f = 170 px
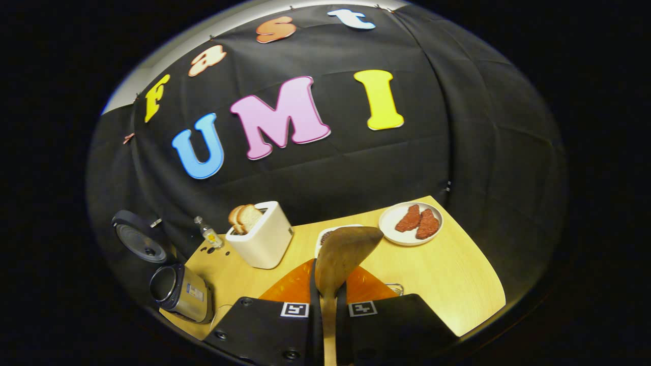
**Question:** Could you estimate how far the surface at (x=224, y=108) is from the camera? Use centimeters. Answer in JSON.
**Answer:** {"estimate_cm": 52.2}

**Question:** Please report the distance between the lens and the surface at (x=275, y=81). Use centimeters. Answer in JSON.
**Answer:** {"estimate_cm": 50.1}

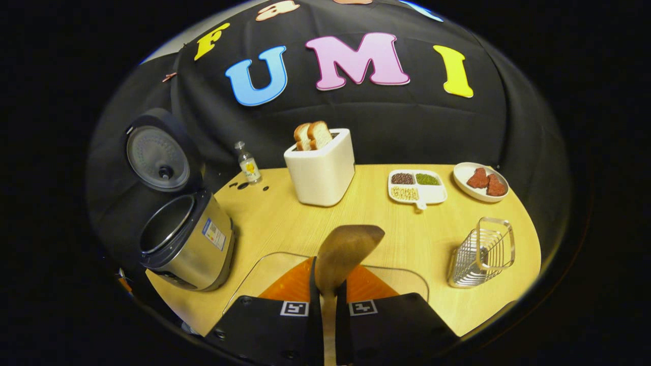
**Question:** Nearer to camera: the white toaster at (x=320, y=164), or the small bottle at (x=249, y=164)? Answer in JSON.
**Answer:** {"estimate": "white toaster"}

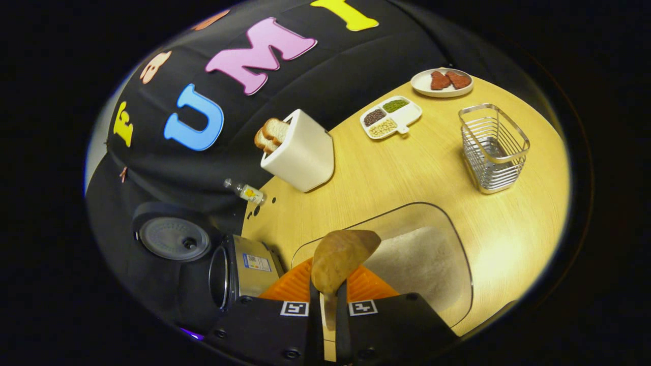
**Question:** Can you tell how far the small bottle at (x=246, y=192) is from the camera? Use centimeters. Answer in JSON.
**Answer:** {"estimate_cm": 56.5}

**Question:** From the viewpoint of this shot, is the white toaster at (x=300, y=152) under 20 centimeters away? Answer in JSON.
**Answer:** {"estimate": false}

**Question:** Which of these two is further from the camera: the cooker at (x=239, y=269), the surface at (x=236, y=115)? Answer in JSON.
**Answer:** {"estimate": "surface at (x=236, y=115)"}

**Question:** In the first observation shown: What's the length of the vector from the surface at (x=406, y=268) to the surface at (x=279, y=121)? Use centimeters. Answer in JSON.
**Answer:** {"estimate_cm": 68.3}

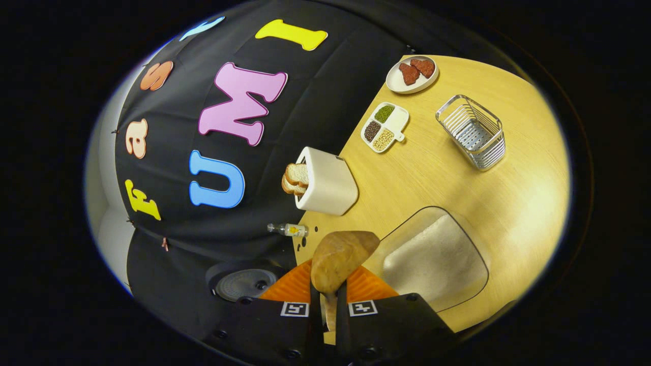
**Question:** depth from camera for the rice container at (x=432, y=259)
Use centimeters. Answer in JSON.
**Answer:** {"estimate_cm": 21.1}

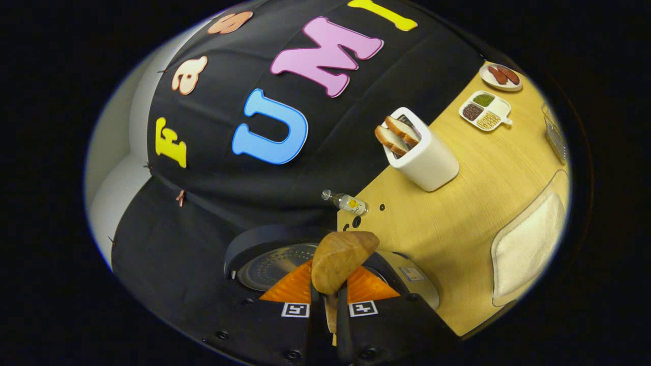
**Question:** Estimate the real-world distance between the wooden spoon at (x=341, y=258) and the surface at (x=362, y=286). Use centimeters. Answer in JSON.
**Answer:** {"estimate_cm": 2.7}

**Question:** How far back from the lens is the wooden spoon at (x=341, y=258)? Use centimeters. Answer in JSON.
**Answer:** {"estimate_cm": 9.7}

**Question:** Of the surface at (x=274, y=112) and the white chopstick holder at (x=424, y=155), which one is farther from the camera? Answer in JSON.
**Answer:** {"estimate": "surface at (x=274, y=112)"}

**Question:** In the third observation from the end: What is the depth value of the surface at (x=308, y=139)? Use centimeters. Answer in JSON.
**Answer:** {"estimate_cm": 37.1}

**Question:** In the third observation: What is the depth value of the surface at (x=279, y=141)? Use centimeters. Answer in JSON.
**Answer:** {"estimate_cm": 34.8}

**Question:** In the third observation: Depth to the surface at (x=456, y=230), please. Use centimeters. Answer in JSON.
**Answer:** {"estimate_cm": 16.4}

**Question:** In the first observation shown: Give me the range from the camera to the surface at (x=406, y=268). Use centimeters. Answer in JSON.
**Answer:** {"estimate_cm": 31.2}

